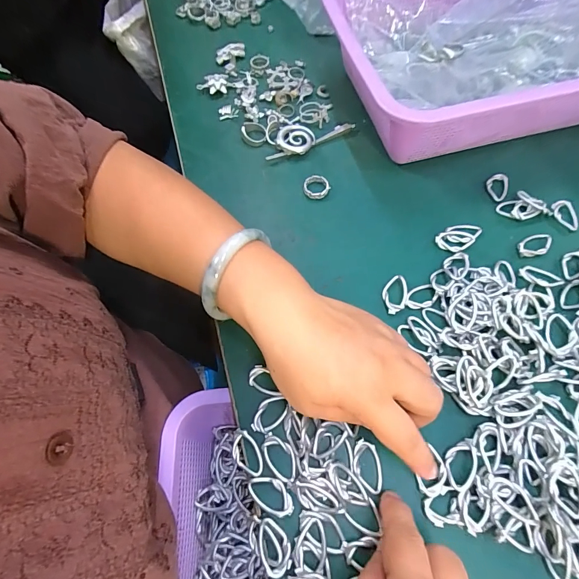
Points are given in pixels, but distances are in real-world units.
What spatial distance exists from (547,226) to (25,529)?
1.342ft

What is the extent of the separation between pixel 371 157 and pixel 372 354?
0.762 ft

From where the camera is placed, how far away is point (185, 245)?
0.790ft

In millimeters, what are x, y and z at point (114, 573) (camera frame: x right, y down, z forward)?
(-77, 126, 154)

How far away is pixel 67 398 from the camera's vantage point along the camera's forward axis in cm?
17.0

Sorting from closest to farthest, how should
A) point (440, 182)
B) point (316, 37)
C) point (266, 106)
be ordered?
1. point (440, 182)
2. point (266, 106)
3. point (316, 37)

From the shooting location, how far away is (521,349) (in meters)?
0.257

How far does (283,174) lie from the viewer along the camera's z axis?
0.348m

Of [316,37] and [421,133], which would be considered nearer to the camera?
[421,133]

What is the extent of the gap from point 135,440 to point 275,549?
0.111m

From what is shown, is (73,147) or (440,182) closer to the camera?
(73,147)

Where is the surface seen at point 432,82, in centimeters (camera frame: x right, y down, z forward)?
(14.3, -20.7, 34.7)

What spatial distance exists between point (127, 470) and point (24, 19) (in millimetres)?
827

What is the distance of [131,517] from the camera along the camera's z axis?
171 mm

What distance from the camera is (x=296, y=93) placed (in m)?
0.392

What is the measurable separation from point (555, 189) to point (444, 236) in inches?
4.83

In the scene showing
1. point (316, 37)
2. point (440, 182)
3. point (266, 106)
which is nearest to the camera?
point (440, 182)

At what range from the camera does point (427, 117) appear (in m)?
0.265

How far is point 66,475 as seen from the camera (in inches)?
6.40

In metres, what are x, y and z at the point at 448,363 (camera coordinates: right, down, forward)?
(0.115, 0.053, 0.251)

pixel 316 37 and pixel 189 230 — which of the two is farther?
pixel 316 37

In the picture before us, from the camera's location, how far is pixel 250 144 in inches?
14.35

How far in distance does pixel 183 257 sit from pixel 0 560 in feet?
0.570
